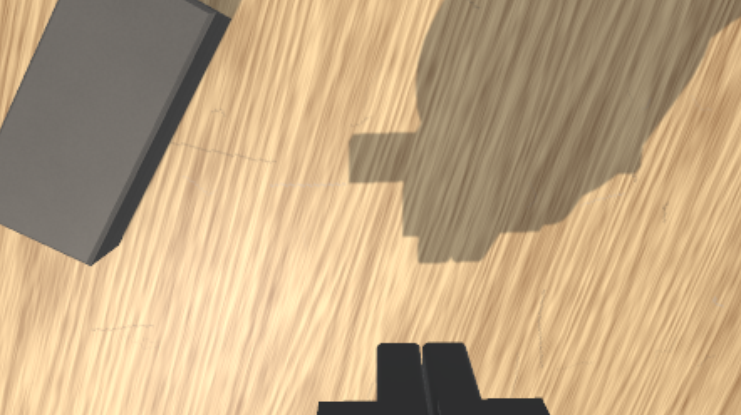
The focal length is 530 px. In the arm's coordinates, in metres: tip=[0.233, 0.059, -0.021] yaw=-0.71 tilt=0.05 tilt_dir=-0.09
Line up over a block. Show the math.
Block: pixel (96, 106)
Going straight down, the gripper lands at: (402, 298)
Offset right in the image ≈ -0.083 m
Offset up in the image ≈ 0.066 m
Image right, in the arm's axes = (cos(yaw), sin(yaw)) = (cos(-0.71), sin(-0.71)) = (0.758, -0.652)
Image up, in the arm's axes = (-sin(yaw), cos(yaw)) = (0.652, 0.758)
Move = offset right × image right + offset up × image up = -0.083 × (0.758, -0.652) + 0.066 × (0.652, 0.758) = (-0.020, 0.104) m
Goal = tip + move = (0.233, 0.059) + (-0.020, 0.104) = (0.213, 0.163) m
Length of the move = √((-0.020)² + 0.104²) = 0.106 m
Already lined up (within 0.02 m)? 0.106 ≥ 0.02, so no
